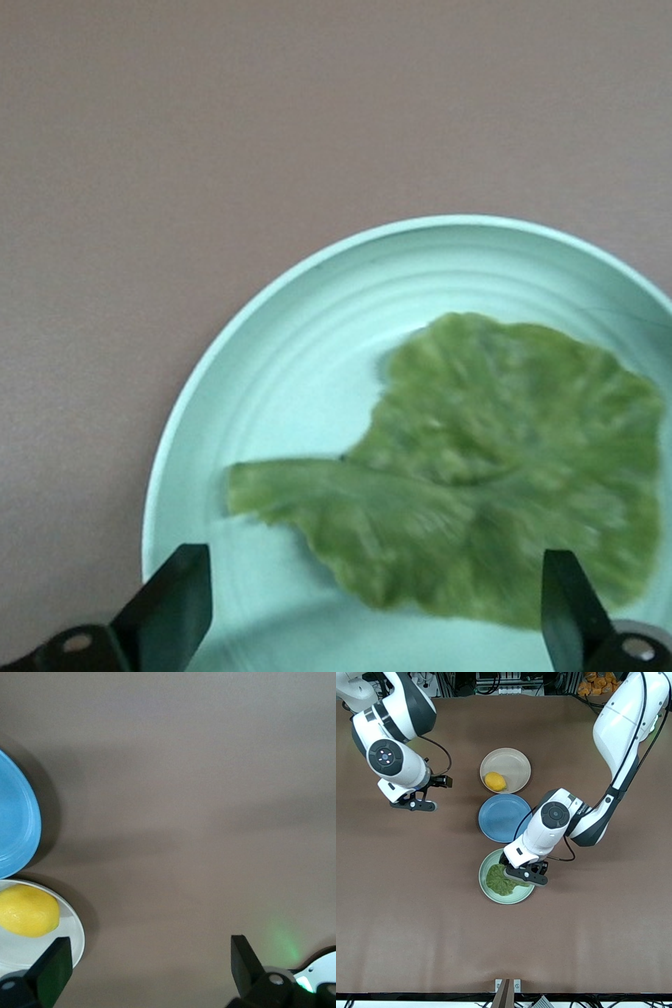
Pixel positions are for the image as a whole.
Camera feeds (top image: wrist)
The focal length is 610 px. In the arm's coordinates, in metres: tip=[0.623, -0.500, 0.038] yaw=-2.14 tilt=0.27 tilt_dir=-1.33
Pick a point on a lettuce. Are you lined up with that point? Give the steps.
Lettuce: pixel (490, 469)
Spot straight below the gripper: (367, 561)
Error right in the picture ≈ 0.041 m
Error up in the picture ≈ 0.026 m
Picture right, in the arm's axes = (cos(yaw), sin(yaw)) = (cos(-2.14), sin(-2.14)) = (-0.539, -0.842)
Picture up, in the arm's axes = (-sin(yaw), cos(yaw)) = (0.842, -0.539)
Move = error right × picture right + error up × picture up = 0.041 × (-0.539, -0.842) + 0.026 × (0.842, -0.539) = (0.000, -0.049) m
Goal = tip + move = (0.623, -0.500) + (0.000, -0.049) = (0.623, -0.549) m
Distance to move = √(0.000² + (-0.049)²) = 0.049 m
Lined up (within 0.02 m)? 0.049 ≥ 0.02, so no
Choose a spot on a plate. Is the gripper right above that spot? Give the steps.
Plate: pixel (270, 393)
Spot straight below the gripper: (367, 561)
Error right in the picture ≈ -0.030 m
Error up in the picture ≈ 0.052 m
Picture right, in the arm's axes = (cos(yaw), sin(yaw)) = (cos(-2.14), sin(-2.14)) = (-0.539, -0.842)
Picture up, in the arm's axes = (-sin(yaw), cos(yaw)) = (0.842, -0.539)
Move = error right × picture right + error up × picture up = -0.030 × (-0.539, -0.842) + 0.052 × (0.842, -0.539) = (0.060, -0.003) m
Goal = tip + move = (0.623, -0.500) + (0.060, -0.003) = (0.683, -0.503) m
Distance to move = √(0.060² + (-0.003)²) = 0.060 m
Lined up (within 0.02 m)? 0.060 ≥ 0.02, so no
